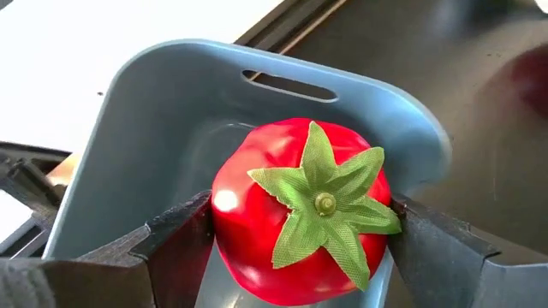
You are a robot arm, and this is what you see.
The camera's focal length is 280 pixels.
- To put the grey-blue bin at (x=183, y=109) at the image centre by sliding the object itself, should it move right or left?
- Right.
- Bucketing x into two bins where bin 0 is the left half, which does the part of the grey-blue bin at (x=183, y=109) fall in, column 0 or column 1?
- Column 0.
